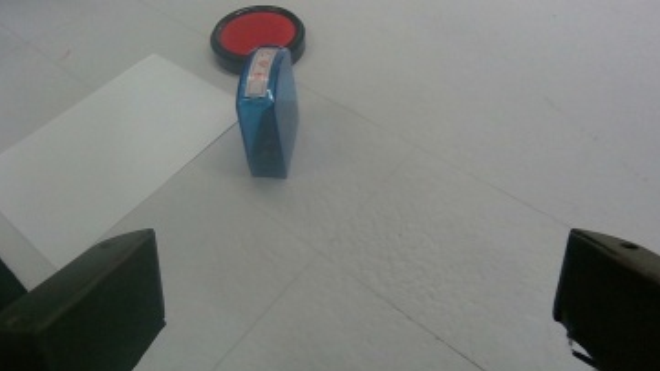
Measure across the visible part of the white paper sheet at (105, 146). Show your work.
Actual size ≈ 14.7 cm
Opposite edges: (14, 224), (191, 73)
Size in the image = sqrt((191 - 14)^2 + (224 - 73)^2) = 233 px
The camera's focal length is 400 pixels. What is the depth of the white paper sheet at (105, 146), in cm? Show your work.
Depth = focal length * actual size / size in the image = 400 * 14.7 / 233 = 25.2 cm
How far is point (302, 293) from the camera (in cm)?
19.3
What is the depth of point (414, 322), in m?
0.182
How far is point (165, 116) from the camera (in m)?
0.264
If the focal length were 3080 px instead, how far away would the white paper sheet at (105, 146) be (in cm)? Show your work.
Depth = focal length * actual size / size in the image = 3080 * 14.7 / 233 = 194.3 cm
